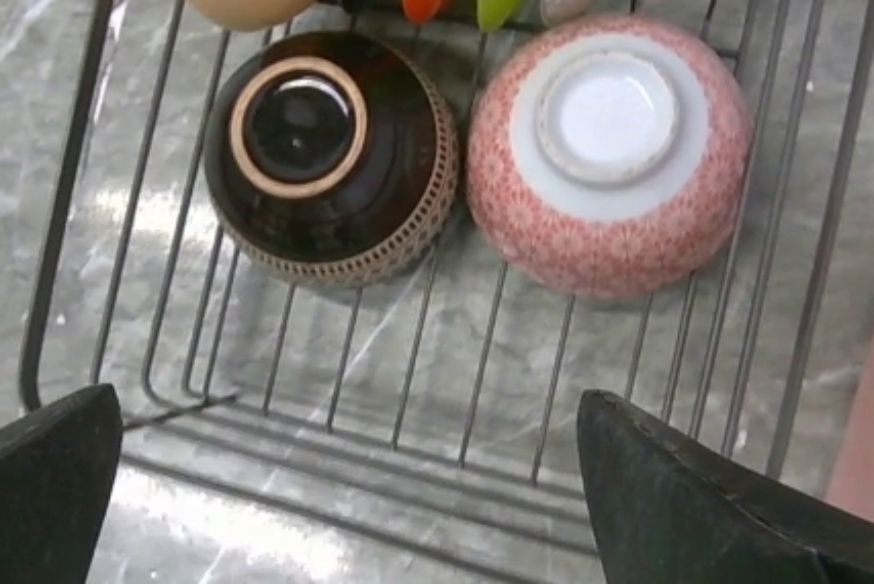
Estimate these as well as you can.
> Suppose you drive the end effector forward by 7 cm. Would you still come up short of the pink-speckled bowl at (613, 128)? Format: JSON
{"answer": true}
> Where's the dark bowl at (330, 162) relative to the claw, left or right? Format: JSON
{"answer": "left"}
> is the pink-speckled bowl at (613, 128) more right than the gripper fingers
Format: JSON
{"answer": true}
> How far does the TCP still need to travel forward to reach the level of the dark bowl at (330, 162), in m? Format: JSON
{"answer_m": 0.151}
